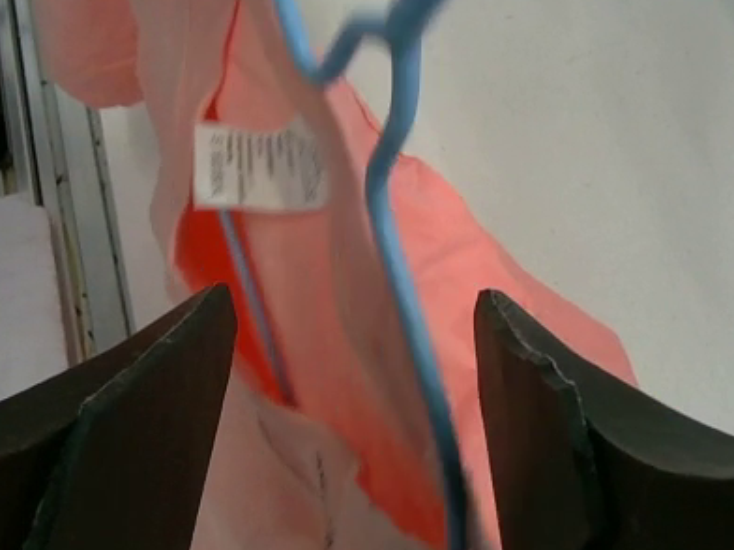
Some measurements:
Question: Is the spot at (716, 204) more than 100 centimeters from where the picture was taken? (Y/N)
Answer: N

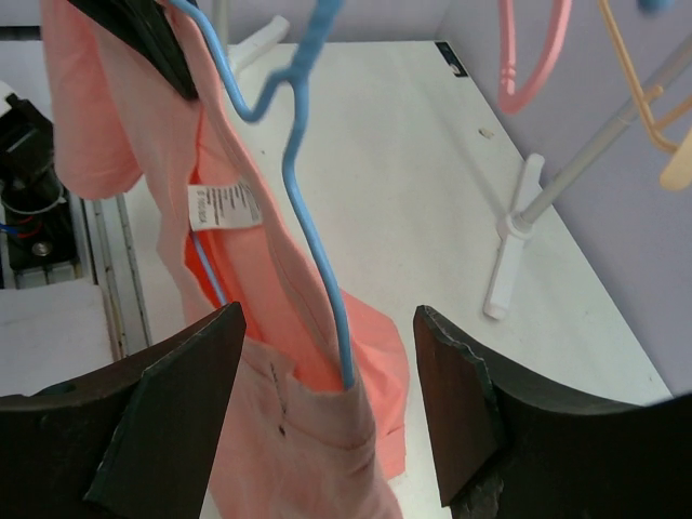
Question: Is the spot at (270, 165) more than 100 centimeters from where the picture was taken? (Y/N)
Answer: N

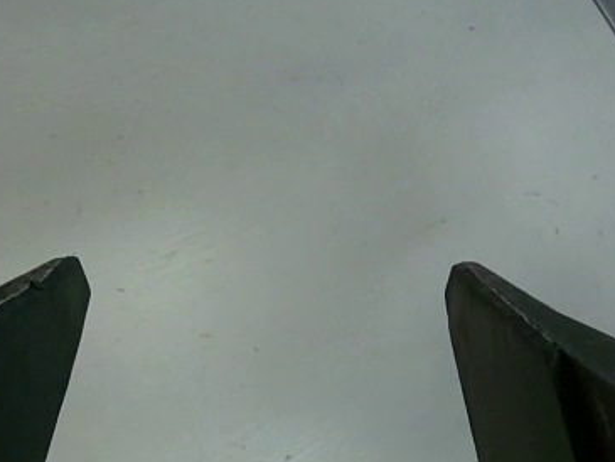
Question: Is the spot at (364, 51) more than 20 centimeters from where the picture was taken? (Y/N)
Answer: Y

